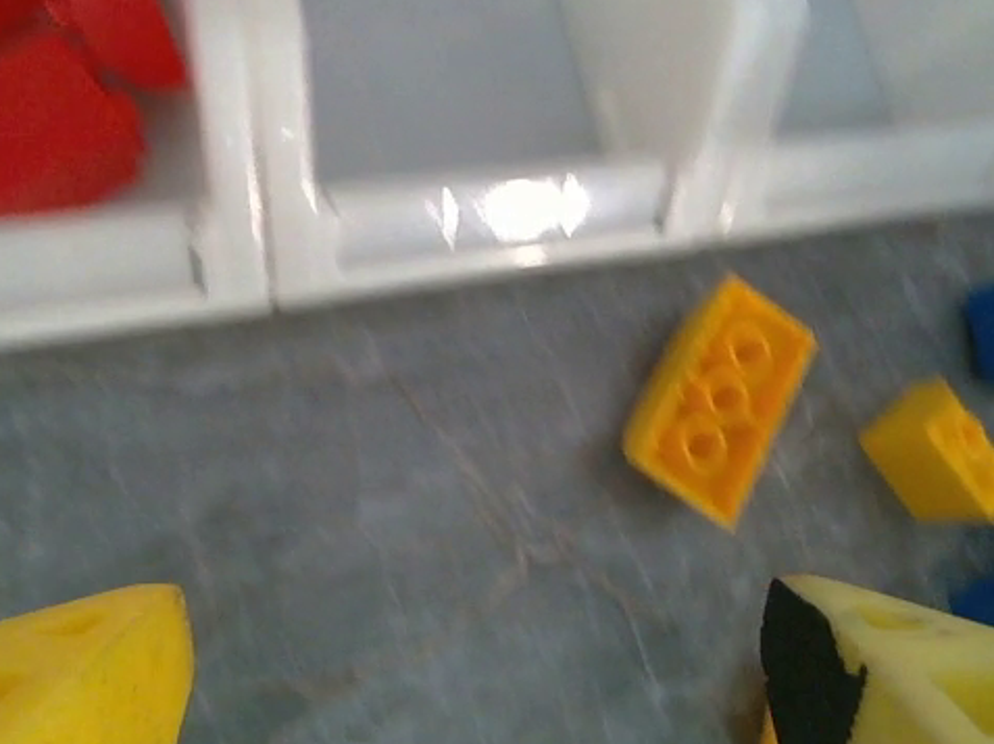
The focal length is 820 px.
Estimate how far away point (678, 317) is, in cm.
25.7
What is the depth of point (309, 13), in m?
0.248
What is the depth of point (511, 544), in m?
0.226
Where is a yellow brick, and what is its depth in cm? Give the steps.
Pixel: (715, 401)
Edges: (659, 367), (778, 426)
Span in the image = √((778 − 659)² + (426 − 367)²) = 133 px
Real span ≈ 3.7 cm
Distance from the camera = focal length × real span / span in the image = 820 × 3.7 / 133 = 22.8 cm
